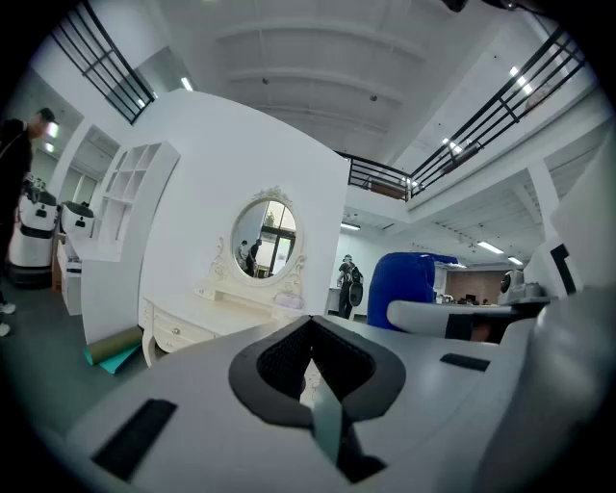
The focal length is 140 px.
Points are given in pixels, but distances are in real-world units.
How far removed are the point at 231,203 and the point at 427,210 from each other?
306.0 cm

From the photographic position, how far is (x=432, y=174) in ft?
7.42

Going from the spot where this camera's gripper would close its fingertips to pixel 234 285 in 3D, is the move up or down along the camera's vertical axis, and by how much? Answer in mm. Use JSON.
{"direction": "down", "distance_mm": 221}

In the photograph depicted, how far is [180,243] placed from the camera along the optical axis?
92.5 cm

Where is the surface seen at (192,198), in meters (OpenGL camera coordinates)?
(-0.960, 0.377, -0.983)

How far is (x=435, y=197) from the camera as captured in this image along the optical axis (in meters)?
2.04

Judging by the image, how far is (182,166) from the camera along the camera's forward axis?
102.7 cm

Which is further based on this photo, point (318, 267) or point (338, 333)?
point (318, 267)

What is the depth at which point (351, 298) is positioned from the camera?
8.006 ft

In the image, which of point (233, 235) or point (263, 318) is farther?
point (233, 235)

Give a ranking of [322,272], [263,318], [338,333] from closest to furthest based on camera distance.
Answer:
[338,333] < [263,318] < [322,272]

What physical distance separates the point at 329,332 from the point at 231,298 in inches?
38.53

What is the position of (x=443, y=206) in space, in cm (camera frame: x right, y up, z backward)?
(224.2, 63.8, -189.1)

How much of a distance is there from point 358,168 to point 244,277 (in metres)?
3.27

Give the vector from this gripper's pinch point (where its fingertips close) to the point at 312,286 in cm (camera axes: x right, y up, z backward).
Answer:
(1.0, -21.9, -81.0)

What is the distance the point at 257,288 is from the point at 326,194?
813 millimetres

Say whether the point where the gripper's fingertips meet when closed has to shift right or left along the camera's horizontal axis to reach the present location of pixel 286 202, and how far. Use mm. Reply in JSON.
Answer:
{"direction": "left", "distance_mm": 169}

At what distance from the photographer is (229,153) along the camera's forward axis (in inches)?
41.55

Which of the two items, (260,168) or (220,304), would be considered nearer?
(220,304)

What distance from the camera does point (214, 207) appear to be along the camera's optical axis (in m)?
0.97

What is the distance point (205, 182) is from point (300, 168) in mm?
801

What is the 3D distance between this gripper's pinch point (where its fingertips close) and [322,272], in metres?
0.85

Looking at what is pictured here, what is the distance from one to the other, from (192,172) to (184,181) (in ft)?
0.34

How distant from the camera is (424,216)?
2309mm

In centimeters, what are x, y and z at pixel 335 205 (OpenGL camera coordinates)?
(19.0, 28.5, -103.4)

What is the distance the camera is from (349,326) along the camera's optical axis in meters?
0.09

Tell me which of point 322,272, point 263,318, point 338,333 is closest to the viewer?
point 338,333
